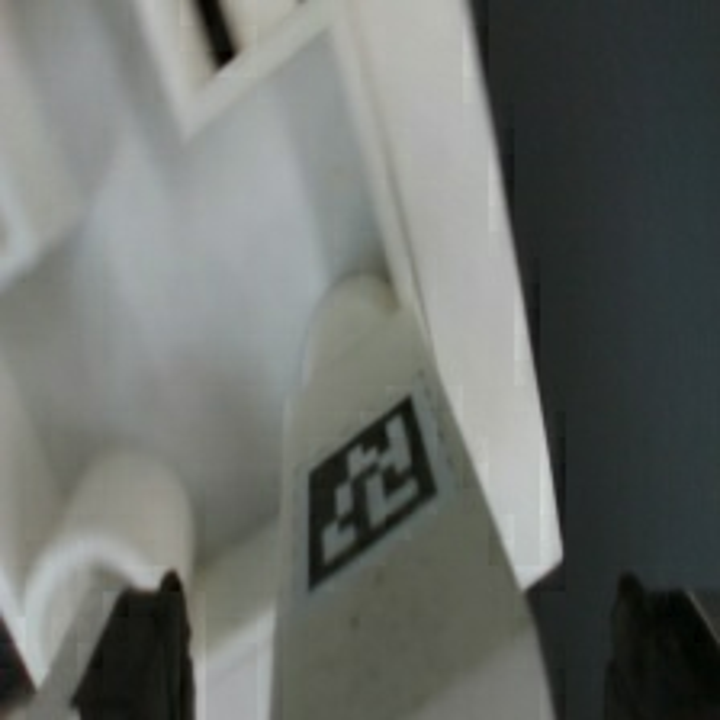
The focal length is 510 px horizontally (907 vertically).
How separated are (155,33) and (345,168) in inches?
1.89

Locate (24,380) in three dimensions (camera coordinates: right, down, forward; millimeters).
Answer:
(-86, 4, 128)

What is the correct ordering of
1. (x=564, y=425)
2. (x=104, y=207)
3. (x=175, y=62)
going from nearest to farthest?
(x=175, y=62) < (x=104, y=207) < (x=564, y=425)

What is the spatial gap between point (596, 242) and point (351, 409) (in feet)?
0.276

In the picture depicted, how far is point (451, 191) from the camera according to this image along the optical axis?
0.106 metres

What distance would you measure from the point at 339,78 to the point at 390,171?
28mm

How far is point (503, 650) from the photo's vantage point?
0.053m

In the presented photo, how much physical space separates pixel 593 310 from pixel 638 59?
1.52 inches

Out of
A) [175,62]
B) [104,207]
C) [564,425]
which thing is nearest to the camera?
[175,62]

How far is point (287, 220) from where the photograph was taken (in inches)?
5.06

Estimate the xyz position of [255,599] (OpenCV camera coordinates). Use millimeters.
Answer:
(-28, 35, 129)

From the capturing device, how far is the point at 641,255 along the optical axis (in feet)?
0.471

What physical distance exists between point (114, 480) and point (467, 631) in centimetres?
10.7

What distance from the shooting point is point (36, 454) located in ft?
0.432

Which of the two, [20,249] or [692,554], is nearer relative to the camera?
[20,249]

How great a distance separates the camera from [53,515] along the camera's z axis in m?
0.132

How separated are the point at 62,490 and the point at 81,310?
2.9 centimetres

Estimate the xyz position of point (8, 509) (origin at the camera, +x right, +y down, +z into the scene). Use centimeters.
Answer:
(-8.3, 2.0, 11.8)

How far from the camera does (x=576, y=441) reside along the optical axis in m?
0.153

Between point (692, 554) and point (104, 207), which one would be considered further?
point (692, 554)

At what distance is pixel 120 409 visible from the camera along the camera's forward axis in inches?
5.23

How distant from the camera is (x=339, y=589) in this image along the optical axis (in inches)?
2.73
